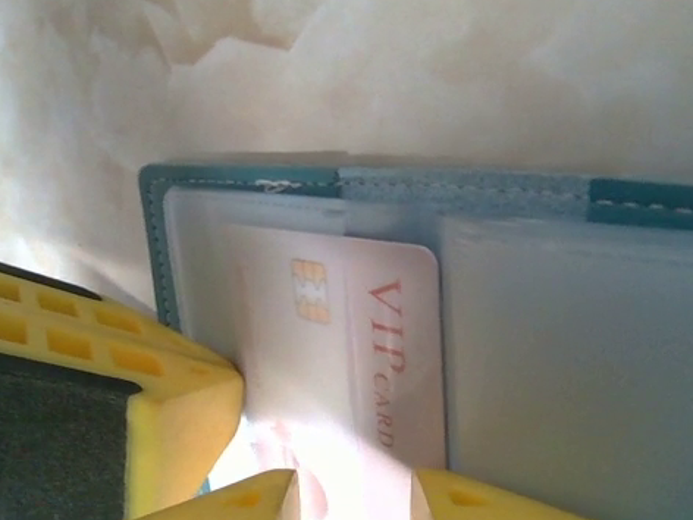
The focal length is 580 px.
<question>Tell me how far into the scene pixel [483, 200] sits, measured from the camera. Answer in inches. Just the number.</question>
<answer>3.3</answer>
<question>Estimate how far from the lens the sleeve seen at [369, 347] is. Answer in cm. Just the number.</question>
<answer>10.2</answer>
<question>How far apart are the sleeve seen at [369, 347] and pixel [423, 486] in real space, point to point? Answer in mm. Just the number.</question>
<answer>28</answer>
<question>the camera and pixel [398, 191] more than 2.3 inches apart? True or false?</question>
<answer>True.</answer>
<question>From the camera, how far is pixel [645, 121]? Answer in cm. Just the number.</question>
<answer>7.1</answer>
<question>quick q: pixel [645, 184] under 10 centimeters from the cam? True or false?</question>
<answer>True.</answer>
